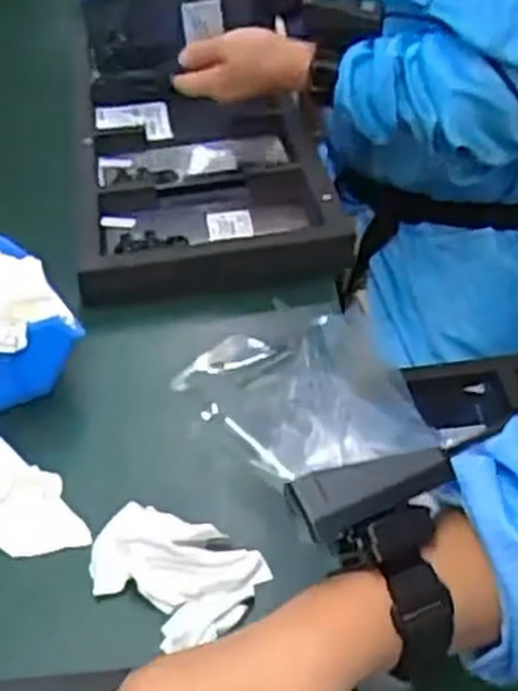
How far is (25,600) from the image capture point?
523 millimetres

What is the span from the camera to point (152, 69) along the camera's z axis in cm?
90.5

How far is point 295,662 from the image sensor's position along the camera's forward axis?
0.362 meters

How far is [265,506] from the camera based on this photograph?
1.818ft

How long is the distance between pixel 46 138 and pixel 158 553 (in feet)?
1.883

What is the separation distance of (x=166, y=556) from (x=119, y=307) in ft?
0.879

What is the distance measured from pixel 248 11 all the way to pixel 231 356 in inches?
22.74

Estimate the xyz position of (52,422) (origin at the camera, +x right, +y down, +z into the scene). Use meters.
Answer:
(-0.139, 0.053, 0.633)

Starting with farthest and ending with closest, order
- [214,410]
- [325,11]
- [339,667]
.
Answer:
[325,11] → [214,410] → [339,667]

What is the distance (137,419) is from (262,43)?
0.388m

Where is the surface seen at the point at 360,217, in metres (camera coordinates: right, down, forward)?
(0.117, -0.144, 1.072)

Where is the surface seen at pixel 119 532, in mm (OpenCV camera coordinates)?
(-81, 109, 537)

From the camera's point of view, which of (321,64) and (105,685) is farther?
(321,64)

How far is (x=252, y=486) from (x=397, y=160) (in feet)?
1.417

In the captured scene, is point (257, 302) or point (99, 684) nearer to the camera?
point (99, 684)

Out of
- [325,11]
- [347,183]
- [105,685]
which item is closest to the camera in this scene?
[105,685]

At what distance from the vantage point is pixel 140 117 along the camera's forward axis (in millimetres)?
1000

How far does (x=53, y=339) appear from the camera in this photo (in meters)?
0.631

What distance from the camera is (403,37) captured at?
2.678 feet

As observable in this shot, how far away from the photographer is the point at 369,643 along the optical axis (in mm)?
371

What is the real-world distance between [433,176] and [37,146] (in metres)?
0.396

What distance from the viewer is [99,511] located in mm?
568
